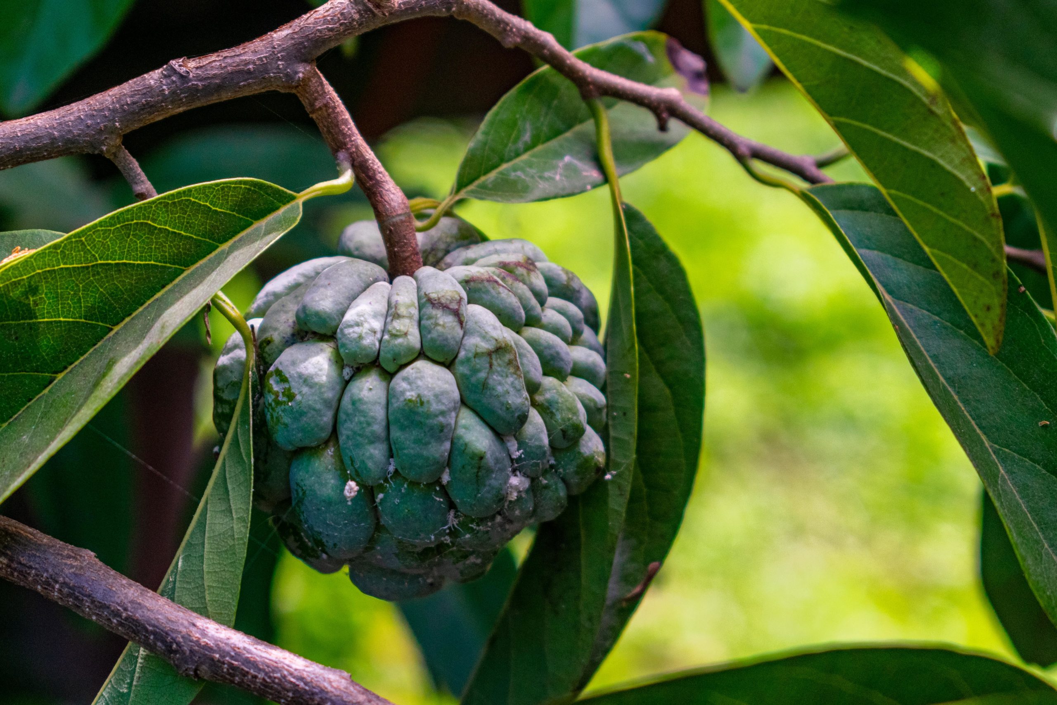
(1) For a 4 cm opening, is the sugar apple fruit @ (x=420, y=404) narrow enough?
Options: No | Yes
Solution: No
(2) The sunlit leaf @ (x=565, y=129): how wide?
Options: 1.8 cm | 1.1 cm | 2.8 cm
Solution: 2.8 cm
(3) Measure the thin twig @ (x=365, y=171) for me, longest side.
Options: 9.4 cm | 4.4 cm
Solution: 4.4 cm
